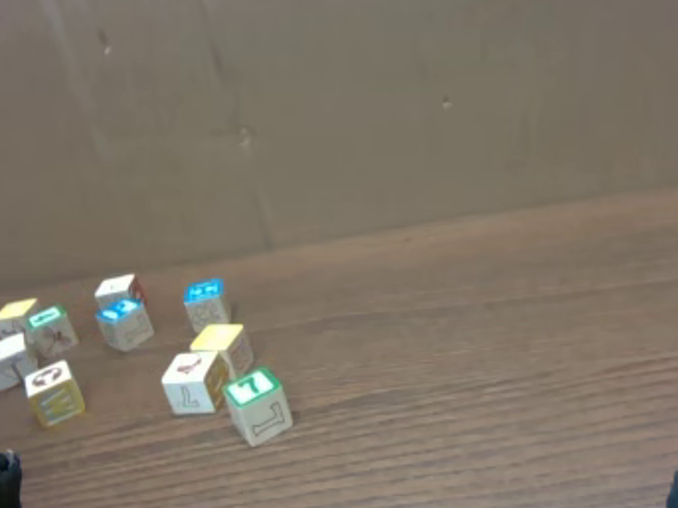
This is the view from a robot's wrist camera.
Operator: would the gripper's fingertips end up short of the white football cube near (196, 376) after going 0.4 meters forward? (Y/N)
Robot: N
Operator: When the pale wooden cube near (56, 398) is moved to the white football cube near (196, 376), does it go right or left in the photo?
Robot: right
